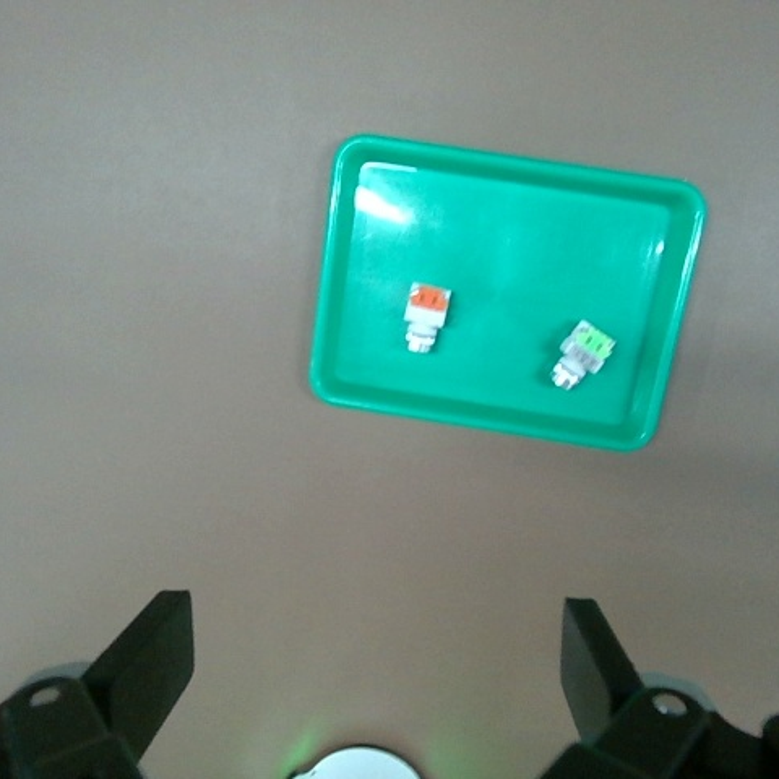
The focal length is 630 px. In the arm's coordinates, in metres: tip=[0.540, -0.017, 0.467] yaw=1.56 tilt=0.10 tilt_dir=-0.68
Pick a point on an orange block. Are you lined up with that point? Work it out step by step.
Orange block: at (427, 317)
Going straight down, the gripper lands at: (435, 380)
Gap right in the image: about -0.006 m
Gap up in the image: about 0.064 m
Image right, in the arm's axes = (cos(yaw), sin(yaw)) = (cos(1.56), sin(1.56)) = (0.011, 1.000)
Image up, in the arm's axes = (-sin(yaw), cos(yaw)) = (-1.000, 0.011)
Move = gap right * image right + gap up * image up = -0.006 * (0.011, 1.000) + 0.064 * (-1.000, 0.011) = (-0.064, -0.005) m
Goal = tip + move = (0.540, -0.017) + (-0.064, -0.005) = (0.476, -0.022) m
Distance to move = sqrt((-0.064)^2 + (-0.005)^2) = 0.064 m
Lined up (within 0.02 m)? 0.064 >= 0.02, so no
